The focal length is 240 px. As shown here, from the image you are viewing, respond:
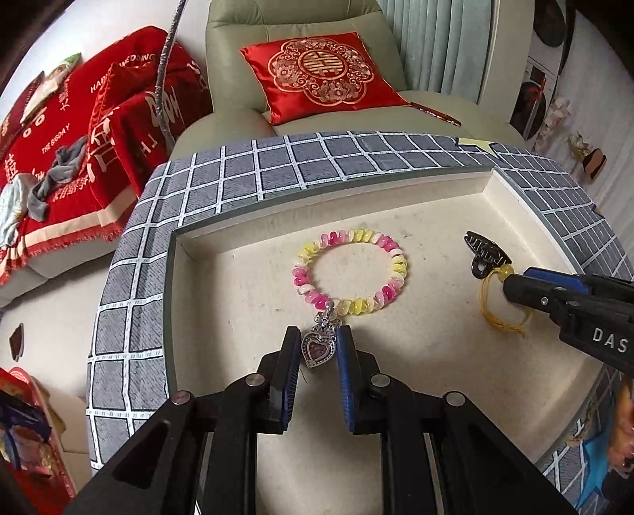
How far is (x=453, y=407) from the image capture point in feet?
0.201

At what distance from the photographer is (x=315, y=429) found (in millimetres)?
104

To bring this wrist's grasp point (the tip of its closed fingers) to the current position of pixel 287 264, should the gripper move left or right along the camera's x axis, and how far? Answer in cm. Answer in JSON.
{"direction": "left", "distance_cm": 2.1}

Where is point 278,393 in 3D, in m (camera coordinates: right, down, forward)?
(-0.014, 0.042, 0.075)

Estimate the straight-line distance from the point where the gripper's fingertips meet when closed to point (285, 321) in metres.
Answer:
0.022

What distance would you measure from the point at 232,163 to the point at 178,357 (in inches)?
8.74

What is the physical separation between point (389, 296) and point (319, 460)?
0.100 metres

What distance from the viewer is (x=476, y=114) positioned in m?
0.537

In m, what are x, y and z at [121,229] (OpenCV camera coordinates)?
(-0.593, -0.123, 0.546)

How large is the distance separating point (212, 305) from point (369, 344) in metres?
0.099

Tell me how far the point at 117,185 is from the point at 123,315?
0.599 m

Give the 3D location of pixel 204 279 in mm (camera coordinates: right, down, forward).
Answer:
(-79, 6, 155)

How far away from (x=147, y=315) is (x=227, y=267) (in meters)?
0.072

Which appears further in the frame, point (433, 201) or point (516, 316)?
point (433, 201)

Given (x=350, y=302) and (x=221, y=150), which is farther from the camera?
(x=221, y=150)

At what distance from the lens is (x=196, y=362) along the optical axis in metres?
0.118

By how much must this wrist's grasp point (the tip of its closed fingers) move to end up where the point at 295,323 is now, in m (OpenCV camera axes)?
(-0.014, -0.005, 0.007)

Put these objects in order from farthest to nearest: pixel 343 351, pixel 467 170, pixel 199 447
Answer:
pixel 467 170
pixel 343 351
pixel 199 447

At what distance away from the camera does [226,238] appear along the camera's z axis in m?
0.160

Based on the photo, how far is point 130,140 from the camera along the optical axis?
1.370 ft

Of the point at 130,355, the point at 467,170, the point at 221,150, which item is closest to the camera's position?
the point at 130,355

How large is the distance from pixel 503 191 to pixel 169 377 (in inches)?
11.70

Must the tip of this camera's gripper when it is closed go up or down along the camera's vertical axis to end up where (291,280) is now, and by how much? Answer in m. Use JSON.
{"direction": "up", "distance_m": 0.029}

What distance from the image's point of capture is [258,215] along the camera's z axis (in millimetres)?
155

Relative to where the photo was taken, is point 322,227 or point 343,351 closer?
point 343,351

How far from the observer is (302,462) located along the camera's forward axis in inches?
3.72

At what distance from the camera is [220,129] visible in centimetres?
42.7
